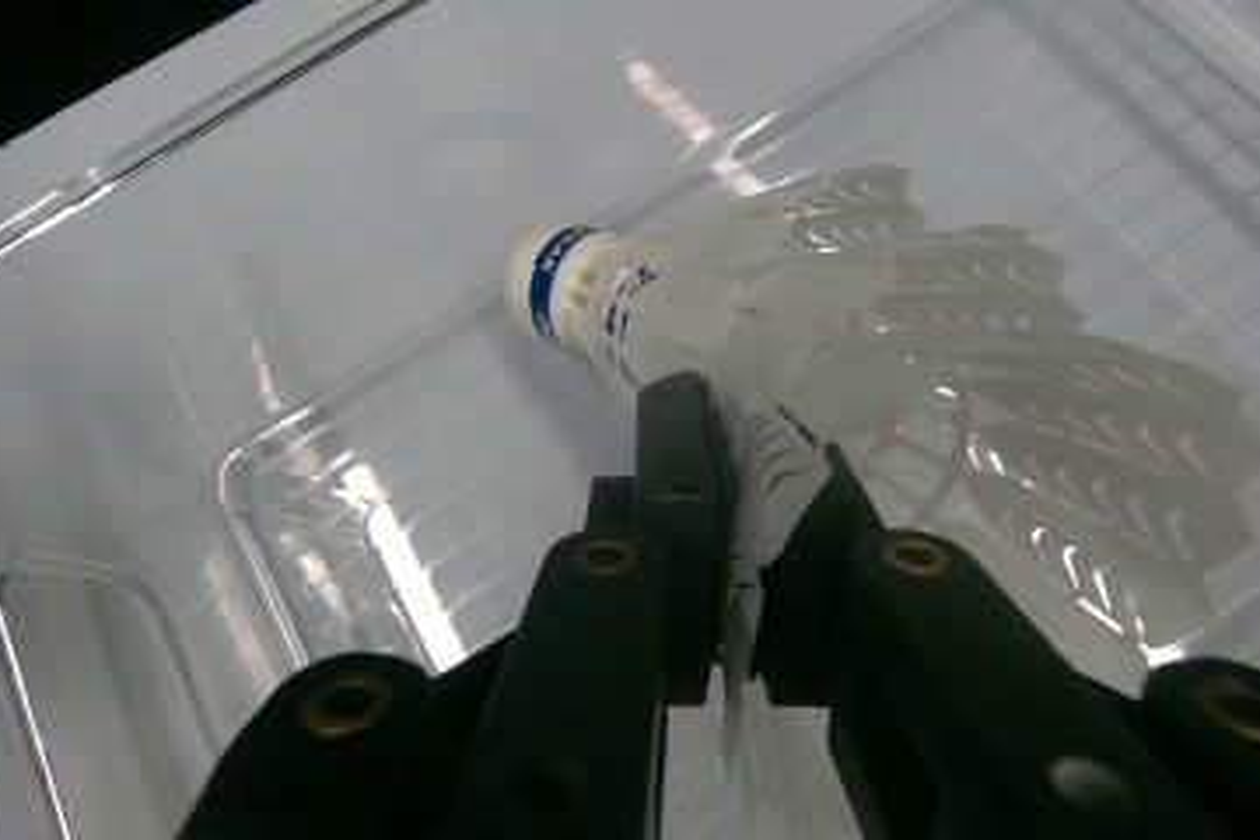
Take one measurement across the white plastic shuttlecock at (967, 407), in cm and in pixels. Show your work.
Actual size: about 15.1 cm
Opposite edges: (506, 295), (1247, 476)
Apparent size = sqrt((1247 - 506)^2 + (476 - 295)^2) = 763 px
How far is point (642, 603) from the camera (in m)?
0.07
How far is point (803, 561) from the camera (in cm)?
7.9
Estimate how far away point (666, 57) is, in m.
0.20
